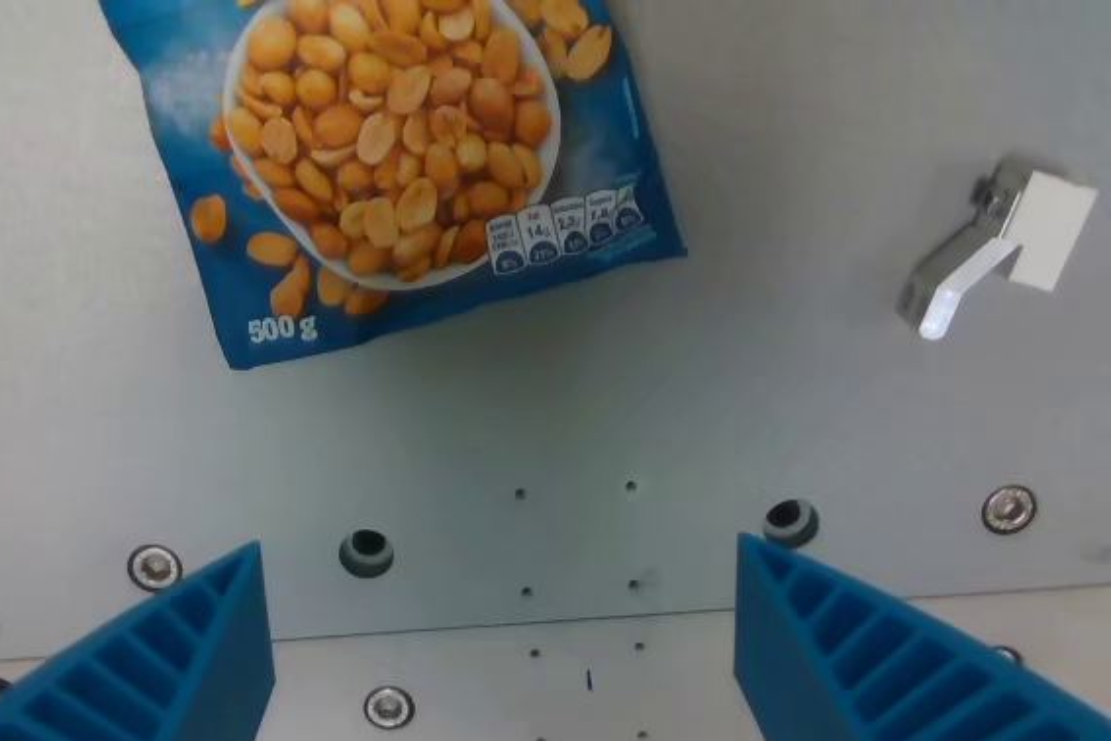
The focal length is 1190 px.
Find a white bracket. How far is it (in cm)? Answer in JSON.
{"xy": [994, 246], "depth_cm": 30.3}
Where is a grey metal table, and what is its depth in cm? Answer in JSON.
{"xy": [800, 351], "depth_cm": 33.4}
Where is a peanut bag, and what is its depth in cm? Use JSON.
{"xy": [396, 157], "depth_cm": 29.6}
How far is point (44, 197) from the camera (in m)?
0.31
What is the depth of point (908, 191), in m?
0.32
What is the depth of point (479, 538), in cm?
35.7
